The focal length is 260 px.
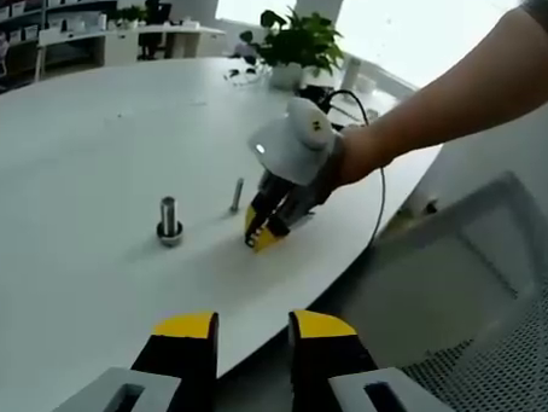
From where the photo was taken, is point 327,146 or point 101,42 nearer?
point 327,146

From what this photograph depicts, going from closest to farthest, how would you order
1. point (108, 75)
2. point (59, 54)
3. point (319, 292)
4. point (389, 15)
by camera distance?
1. point (319, 292)
2. point (108, 75)
3. point (389, 15)
4. point (59, 54)

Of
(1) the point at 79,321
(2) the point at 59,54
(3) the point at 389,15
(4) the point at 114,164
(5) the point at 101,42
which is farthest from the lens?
(2) the point at 59,54

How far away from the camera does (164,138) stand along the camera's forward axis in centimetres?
50.3

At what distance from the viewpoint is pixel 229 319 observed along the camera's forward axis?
26.7 centimetres

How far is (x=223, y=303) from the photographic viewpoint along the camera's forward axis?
0.280 meters

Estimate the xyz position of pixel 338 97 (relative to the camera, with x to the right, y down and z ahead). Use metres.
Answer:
(0.324, -0.523, 1.142)

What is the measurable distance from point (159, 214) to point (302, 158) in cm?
23.4

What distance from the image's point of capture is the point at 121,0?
314.0 centimetres

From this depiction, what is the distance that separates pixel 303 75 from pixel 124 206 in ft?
3.077

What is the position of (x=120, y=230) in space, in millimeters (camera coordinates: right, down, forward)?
(-212, 35, 308)

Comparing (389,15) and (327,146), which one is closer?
(327,146)

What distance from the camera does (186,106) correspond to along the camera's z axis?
64.7 cm

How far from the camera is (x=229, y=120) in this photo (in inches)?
25.27

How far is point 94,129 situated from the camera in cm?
46.6

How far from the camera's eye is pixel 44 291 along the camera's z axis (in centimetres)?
20.2

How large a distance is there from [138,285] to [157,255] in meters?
0.051

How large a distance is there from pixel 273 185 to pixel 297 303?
0.153 metres

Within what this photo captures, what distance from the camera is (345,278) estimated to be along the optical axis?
369 mm

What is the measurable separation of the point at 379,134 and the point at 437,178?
2.163 meters

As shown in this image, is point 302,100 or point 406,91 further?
point 406,91

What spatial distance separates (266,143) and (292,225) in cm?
11.0

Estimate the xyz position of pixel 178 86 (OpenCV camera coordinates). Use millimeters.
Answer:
(-322, -411, 766)
